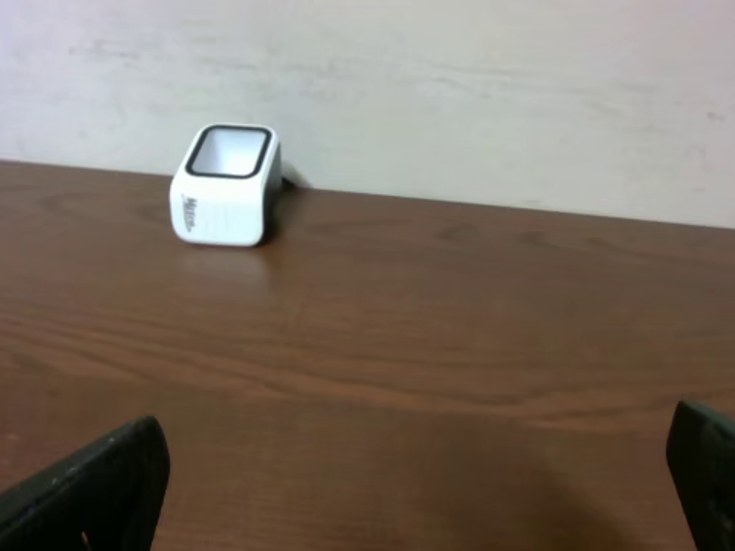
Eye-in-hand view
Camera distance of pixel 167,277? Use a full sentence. Pixel 167,277 is at a depth of 44.9 centimetres.
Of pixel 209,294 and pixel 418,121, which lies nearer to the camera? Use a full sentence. Between pixel 209,294 and pixel 418,121, the one closer to the camera is pixel 209,294.
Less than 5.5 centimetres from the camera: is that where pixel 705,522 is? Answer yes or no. no
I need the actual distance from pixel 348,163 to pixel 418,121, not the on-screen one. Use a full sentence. A string stretched from pixel 348,163 to pixel 418,121 would measure 10.0 centimetres.
